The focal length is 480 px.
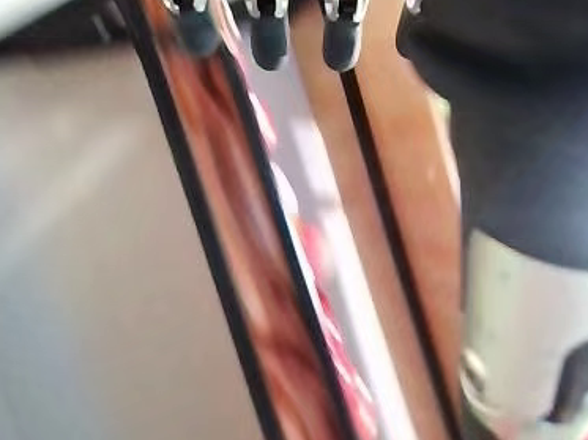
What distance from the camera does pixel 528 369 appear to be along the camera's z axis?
0.08m

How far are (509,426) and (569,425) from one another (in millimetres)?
10

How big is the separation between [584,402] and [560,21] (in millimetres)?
64

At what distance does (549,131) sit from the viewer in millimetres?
58

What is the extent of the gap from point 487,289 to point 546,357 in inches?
0.56

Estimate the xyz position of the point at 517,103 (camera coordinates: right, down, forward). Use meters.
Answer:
(0.029, -0.015, 0.058)

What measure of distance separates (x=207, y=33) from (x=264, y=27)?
21mm

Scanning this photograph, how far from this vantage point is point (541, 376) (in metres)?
0.08

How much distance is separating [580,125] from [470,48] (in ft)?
0.06

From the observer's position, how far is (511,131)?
0.201 feet

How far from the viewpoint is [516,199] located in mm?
66

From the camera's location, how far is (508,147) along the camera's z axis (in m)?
0.06

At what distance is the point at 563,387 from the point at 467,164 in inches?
1.66

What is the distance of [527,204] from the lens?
0.07 m

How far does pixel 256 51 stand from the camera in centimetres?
19.0

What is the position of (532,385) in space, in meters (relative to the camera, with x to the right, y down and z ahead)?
(0.041, 0.028, 0.082)

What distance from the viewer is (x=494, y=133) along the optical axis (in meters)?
0.06

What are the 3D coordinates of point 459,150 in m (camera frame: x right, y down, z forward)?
(0.025, -0.011, 0.071)
